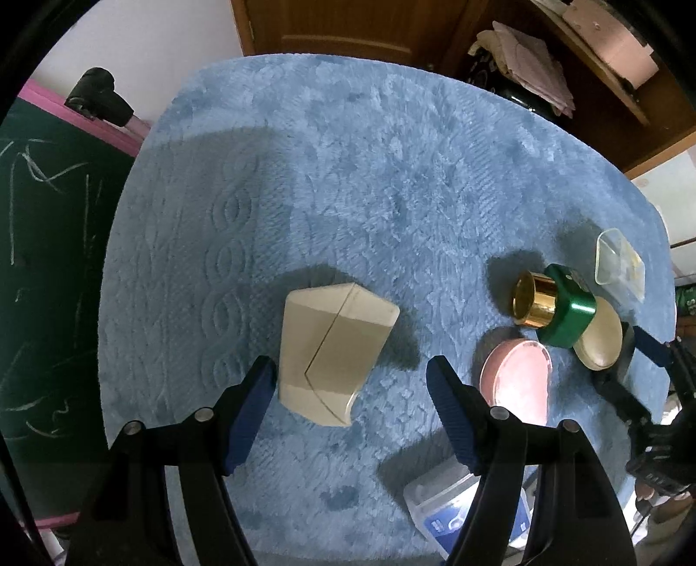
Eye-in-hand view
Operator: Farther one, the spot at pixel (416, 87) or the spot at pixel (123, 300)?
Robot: The spot at pixel (416, 87).
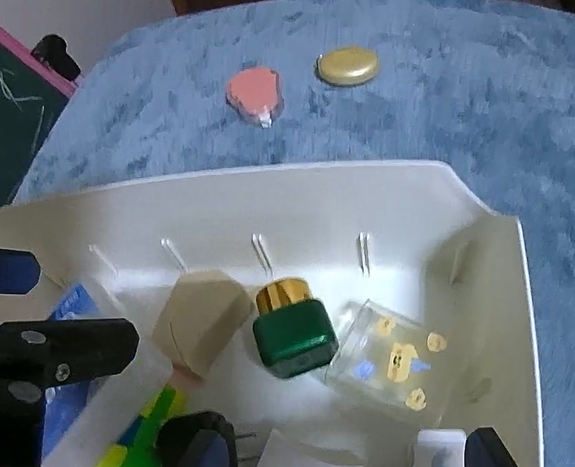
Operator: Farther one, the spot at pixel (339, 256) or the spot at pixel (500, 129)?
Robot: The spot at pixel (500, 129).
